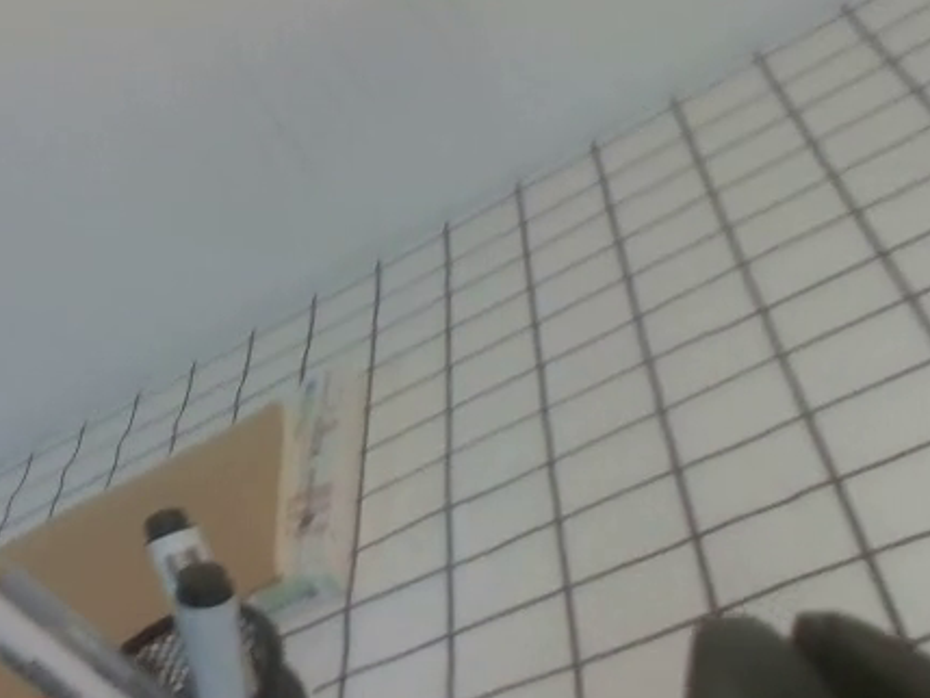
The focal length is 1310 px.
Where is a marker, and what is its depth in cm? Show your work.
Position in the image: (209, 605)
Endpoints: (186, 662), (244, 653)
Size in pixels = sqrt((244 - 186)^2 + (662 - 653)^2) = 59 px
Real size: about 1.5 cm
Depth = focal length * real size / size in pixels = 1310 * 1.5 / 59 = 33.3 cm
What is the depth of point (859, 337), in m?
0.47
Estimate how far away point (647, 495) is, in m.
0.48
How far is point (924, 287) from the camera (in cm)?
47.2
